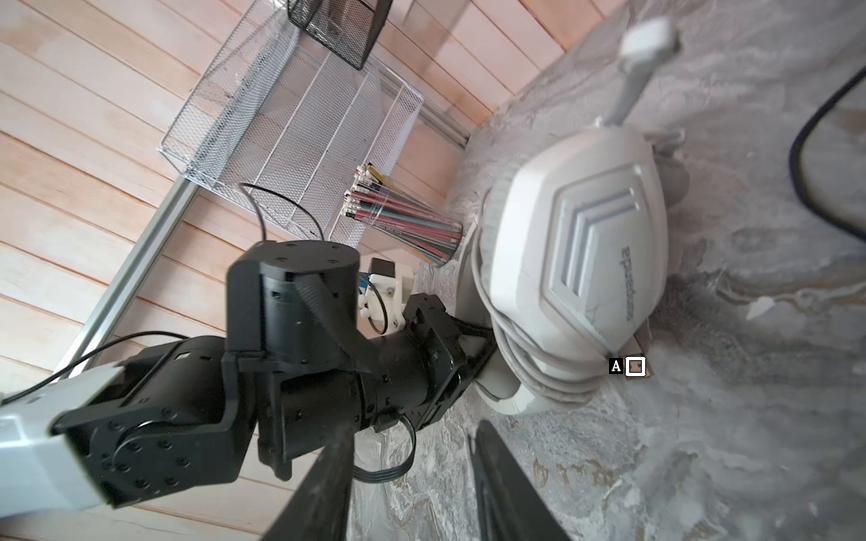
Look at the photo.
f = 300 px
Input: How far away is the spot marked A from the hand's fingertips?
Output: roughly 16.4 centimeters
